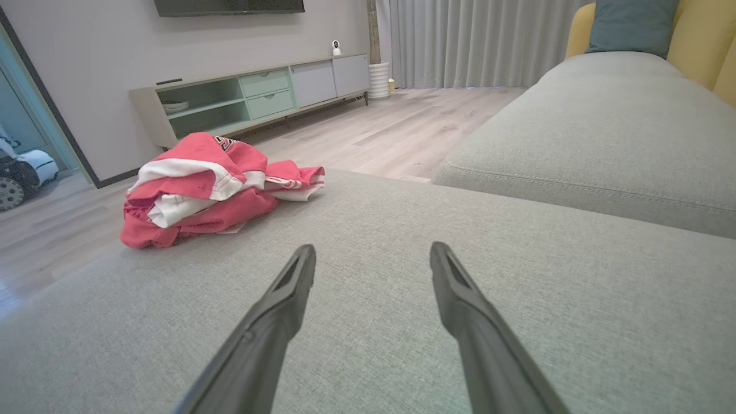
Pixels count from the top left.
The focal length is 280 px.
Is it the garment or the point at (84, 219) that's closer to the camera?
The garment is closer.
